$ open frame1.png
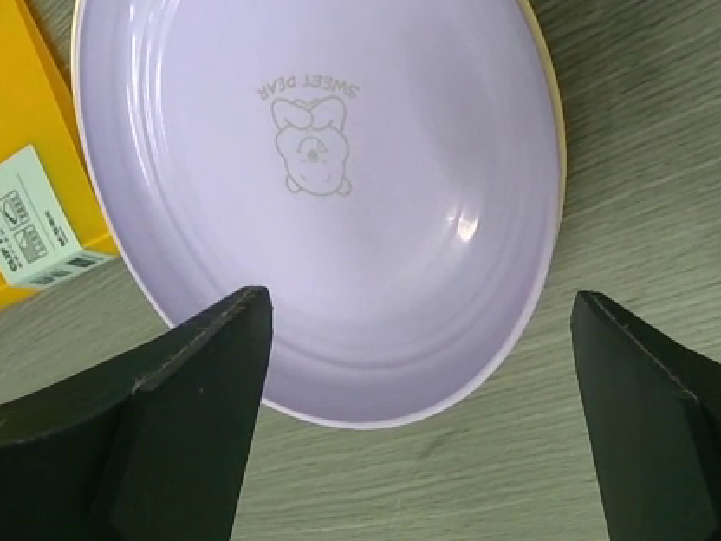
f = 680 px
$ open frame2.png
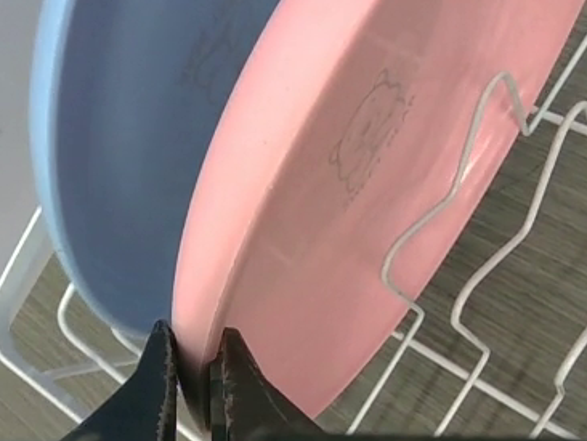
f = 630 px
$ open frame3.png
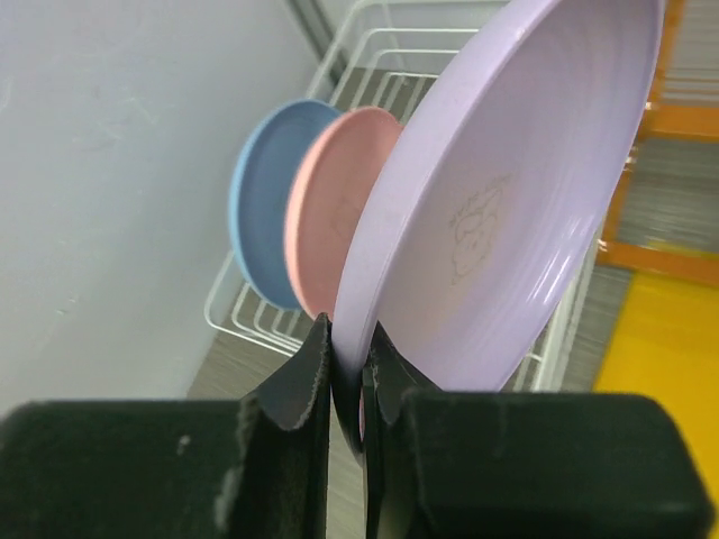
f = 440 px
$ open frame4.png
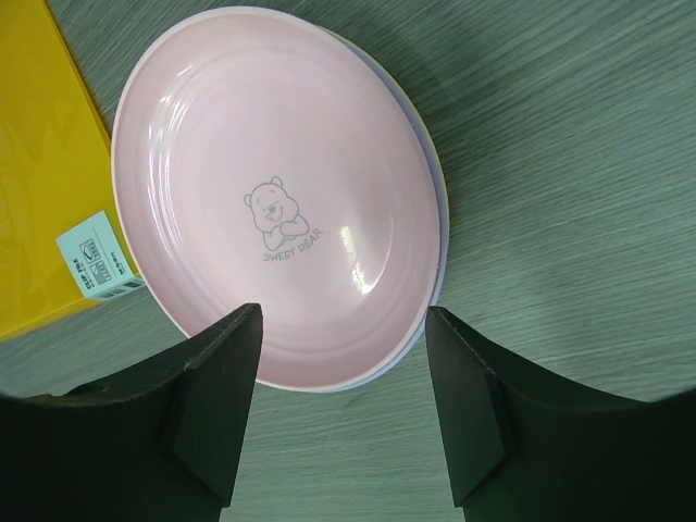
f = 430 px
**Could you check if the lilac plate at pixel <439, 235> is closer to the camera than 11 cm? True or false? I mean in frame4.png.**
false

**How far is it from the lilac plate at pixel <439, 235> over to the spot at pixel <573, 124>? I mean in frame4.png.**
Looks like 7.7 cm.

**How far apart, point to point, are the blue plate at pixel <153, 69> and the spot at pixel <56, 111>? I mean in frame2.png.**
Best guess: 3.8 cm.

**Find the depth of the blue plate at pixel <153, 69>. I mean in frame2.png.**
17.4 cm, roughly.

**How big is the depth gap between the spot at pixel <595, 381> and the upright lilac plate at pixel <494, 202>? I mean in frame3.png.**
Roughly 18.8 cm.

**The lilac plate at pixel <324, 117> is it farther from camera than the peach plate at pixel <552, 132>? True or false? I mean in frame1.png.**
true

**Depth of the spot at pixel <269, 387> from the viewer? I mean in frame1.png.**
That's 26.9 cm.

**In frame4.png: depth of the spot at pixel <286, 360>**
The depth is 25.9 cm.

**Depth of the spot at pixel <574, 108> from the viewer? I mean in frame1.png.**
Depth: 20.2 cm.

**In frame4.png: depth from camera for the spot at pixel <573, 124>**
Around 18.5 cm.

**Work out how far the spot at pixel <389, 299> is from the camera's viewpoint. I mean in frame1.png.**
I'd estimate 24.8 cm.

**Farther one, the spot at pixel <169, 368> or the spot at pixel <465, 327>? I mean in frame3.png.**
The spot at pixel <169, 368> is the farther one.

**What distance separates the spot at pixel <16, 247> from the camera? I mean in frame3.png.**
Close to 35.5 cm.

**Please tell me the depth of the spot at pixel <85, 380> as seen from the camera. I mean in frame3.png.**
Maybe 43.6 cm.

